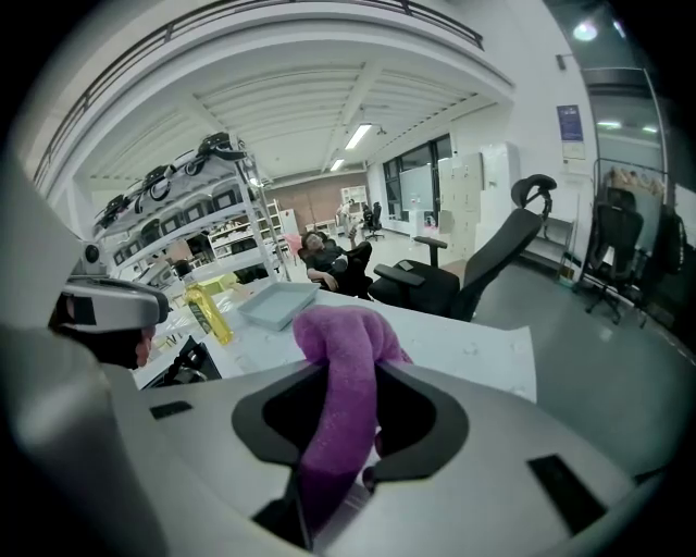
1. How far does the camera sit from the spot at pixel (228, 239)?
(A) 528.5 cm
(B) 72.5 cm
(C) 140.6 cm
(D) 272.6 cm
A
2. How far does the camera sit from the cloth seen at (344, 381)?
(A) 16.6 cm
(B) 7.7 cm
B
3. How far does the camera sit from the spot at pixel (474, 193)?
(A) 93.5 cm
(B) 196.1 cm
B
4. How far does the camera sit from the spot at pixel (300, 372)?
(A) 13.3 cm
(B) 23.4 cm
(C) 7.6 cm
C
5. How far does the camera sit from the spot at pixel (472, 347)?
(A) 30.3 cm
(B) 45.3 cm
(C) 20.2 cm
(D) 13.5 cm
C
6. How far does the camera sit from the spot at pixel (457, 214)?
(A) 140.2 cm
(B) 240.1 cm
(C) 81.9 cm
B
